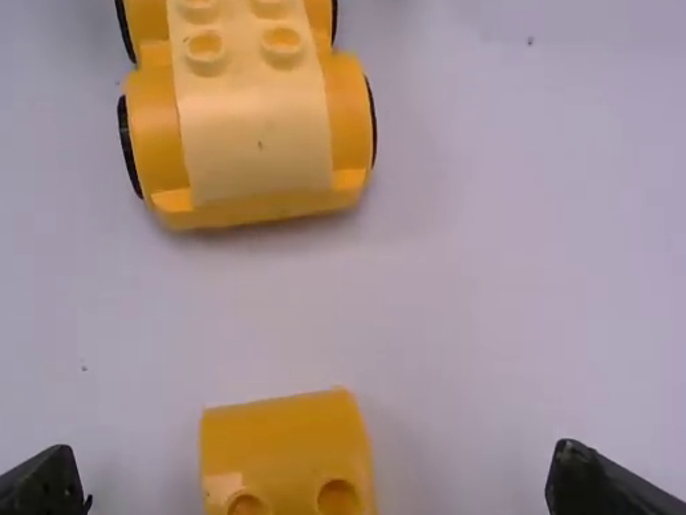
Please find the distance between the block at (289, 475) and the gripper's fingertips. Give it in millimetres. approx. 5 millimetres
